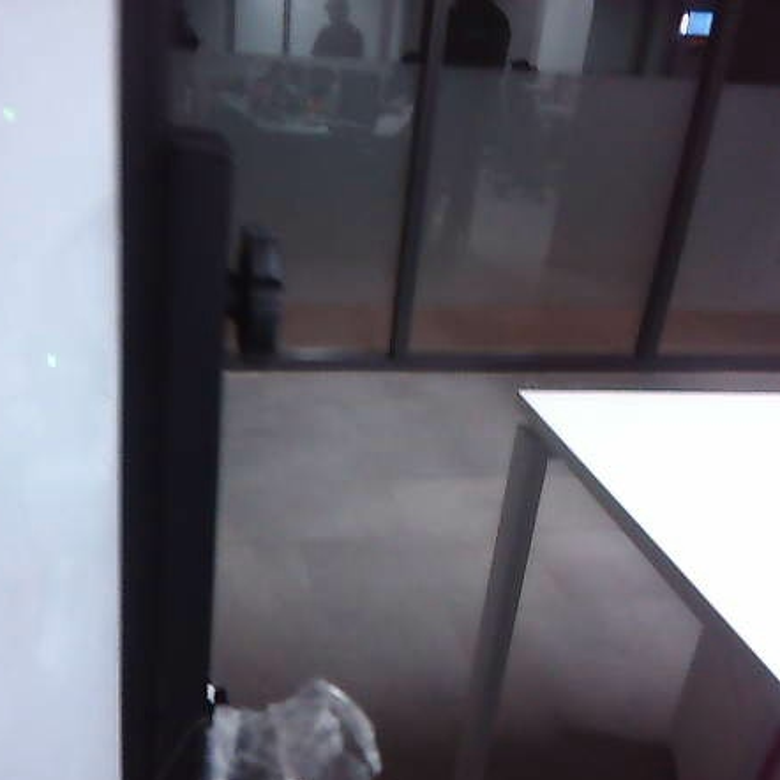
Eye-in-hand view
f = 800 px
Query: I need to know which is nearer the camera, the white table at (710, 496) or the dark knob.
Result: The dark knob
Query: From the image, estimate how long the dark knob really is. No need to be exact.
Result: About 4 cm
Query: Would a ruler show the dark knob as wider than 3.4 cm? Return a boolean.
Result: False
